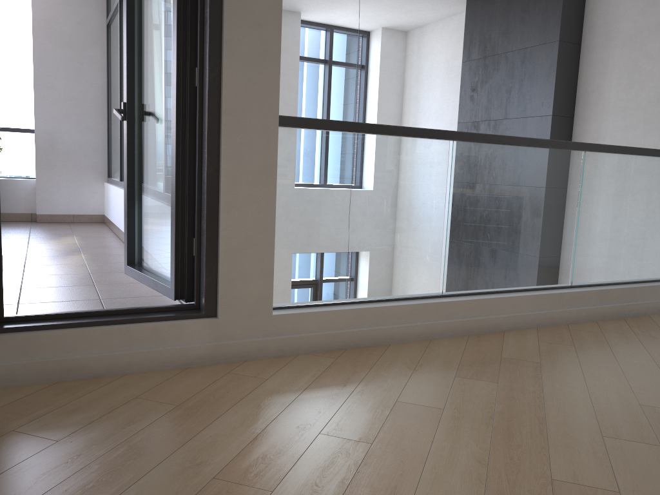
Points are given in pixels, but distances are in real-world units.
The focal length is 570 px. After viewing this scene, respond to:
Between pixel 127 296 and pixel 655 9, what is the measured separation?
16.8 ft

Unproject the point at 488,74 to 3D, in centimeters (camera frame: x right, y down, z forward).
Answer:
(184, -201, 664)

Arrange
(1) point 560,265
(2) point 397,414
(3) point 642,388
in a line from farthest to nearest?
(1) point 560,265, (3) point 642,388, (2) point 397,414

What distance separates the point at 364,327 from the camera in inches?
112

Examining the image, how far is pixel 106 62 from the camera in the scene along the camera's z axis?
687cm

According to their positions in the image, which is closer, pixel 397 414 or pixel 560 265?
pixel 397 414

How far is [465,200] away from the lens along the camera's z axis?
313 cm

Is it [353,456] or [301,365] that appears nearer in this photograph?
[353,456]

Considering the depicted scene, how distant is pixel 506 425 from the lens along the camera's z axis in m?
2.02

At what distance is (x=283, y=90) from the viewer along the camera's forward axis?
7.91 m

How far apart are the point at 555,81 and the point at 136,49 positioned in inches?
172

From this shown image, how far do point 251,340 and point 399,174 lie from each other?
1.12 meters

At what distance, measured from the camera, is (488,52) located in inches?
261

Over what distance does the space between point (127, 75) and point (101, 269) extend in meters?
1.59

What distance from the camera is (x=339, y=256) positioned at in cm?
283

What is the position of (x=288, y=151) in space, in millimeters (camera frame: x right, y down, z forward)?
(-191, -444, 2632)

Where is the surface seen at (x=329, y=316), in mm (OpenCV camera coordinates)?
(-5, 329, 2742)

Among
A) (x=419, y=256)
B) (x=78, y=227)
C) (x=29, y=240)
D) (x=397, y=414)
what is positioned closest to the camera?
(x=397, y=414)

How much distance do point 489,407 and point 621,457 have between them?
1.59 ft

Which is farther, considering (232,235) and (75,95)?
(75,95)

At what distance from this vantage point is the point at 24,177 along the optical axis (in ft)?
22.8

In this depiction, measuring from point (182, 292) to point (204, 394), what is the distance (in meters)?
0.61

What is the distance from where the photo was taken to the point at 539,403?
223cm
